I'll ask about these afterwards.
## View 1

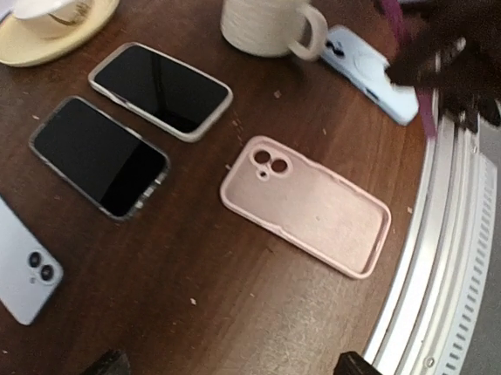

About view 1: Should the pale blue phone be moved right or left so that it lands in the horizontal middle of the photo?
left

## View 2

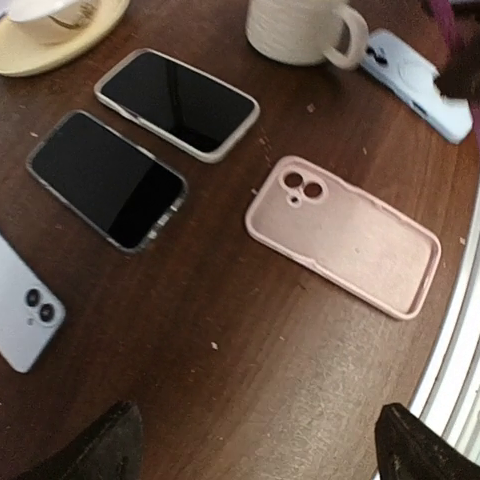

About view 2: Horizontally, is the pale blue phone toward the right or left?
right

